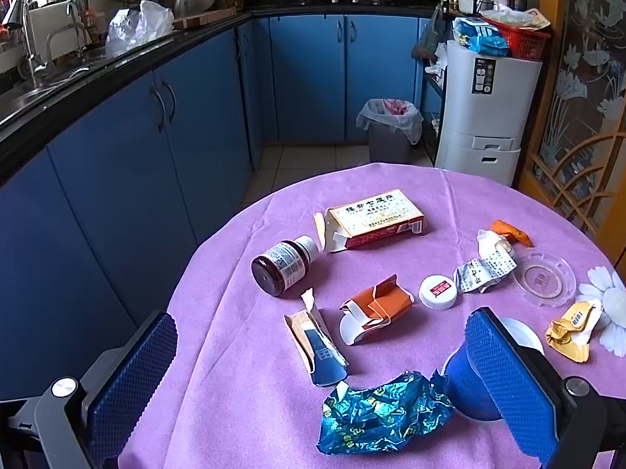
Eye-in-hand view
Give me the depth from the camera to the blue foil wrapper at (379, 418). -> Approximately 22.8cm.
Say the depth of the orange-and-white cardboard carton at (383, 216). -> Approximately 41.3cm.
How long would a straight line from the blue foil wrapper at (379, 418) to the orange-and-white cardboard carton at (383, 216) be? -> Approximately 24.2cm.
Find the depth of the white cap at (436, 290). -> Approximately 33.9cm.
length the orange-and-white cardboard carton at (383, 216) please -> Approximately 12.7cm.
